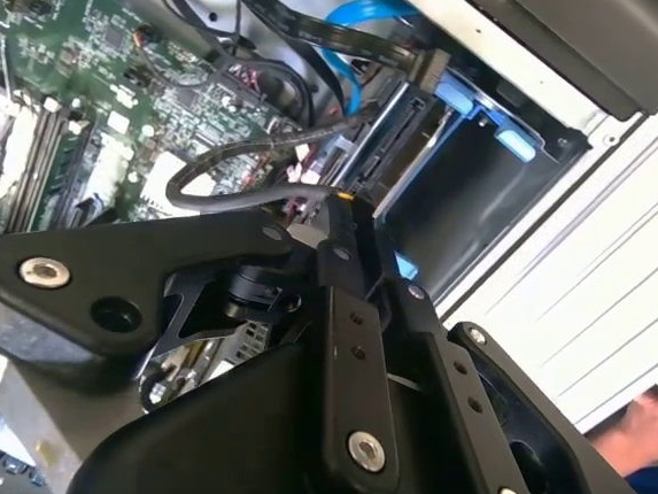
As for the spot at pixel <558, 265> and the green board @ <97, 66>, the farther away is the spot at pixel <558, 265>.
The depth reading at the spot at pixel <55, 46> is 31.5 cm.
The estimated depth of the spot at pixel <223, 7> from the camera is 30.0 cm.
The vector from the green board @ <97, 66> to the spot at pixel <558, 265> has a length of 38.0 cm.
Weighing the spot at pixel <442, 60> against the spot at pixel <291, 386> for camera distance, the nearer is the spot at pixel <291, 386>.
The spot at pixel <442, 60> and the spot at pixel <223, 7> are 21.3 cm apart.
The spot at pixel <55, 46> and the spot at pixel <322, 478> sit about 35.9 cm from each other.
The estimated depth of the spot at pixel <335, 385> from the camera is 7.4 cm.
